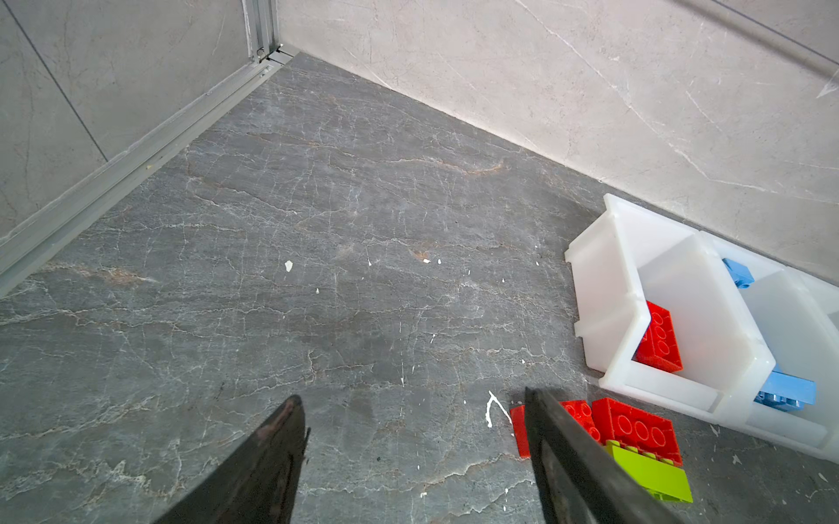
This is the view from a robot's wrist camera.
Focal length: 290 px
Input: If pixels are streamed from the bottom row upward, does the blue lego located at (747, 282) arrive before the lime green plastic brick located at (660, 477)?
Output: no
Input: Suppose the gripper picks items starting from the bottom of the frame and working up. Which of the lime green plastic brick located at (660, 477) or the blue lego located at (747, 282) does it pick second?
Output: the blue lego
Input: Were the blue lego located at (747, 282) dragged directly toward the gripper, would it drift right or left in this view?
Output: left
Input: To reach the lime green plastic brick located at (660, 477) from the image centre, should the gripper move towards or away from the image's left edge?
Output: away from
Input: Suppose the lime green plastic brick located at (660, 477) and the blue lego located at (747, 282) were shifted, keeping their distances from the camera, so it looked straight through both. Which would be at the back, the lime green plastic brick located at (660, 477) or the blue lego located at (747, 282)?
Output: the blue lego
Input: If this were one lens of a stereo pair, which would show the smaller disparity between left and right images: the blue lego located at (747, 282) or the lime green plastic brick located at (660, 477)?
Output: the blue lego
